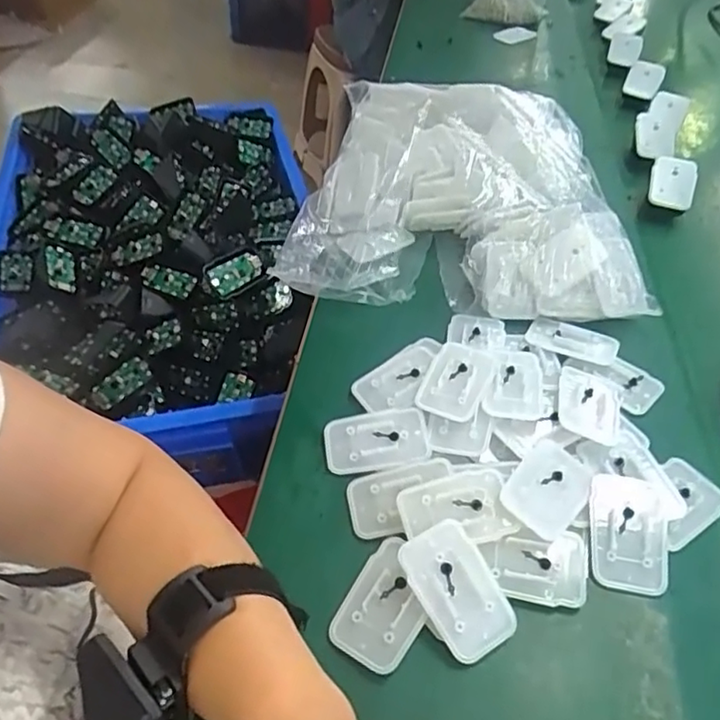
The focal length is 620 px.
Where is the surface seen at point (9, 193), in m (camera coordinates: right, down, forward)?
(-0.426, -0.203, 0.756)

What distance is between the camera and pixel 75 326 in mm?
657

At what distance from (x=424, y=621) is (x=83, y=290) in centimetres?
53.8

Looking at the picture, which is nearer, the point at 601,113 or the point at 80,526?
the point at 80,526

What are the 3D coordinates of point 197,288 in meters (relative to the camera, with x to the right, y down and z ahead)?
(-0.182, -0.080, 0.695)

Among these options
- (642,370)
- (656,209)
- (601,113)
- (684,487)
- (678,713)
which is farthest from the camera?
(601,113)

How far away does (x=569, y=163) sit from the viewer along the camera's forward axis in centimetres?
56.6

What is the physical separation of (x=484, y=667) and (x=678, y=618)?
11.5 centimetres

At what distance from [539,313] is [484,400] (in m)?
0.114

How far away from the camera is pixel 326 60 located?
4.600ft

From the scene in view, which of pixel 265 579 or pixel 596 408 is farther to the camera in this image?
pixel 596 408

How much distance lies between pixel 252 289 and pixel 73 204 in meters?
0.253

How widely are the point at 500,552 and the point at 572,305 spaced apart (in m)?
0.227

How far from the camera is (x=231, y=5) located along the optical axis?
194.2 cm

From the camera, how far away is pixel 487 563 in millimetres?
356

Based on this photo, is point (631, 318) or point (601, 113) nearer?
point (631, 318)

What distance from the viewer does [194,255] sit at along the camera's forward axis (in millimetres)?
695

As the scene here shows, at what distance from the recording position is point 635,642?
0.340 meters

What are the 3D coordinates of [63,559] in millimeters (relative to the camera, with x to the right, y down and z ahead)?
(-160, 107, 336)

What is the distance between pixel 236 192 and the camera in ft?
2.513

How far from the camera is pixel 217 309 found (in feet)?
2.247

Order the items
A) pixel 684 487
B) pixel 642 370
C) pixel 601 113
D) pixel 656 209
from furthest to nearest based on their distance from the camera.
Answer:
pixel 601 113
pixel 656 209
pixel 642 370
pixel 684 487

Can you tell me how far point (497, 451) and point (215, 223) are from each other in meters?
0.494
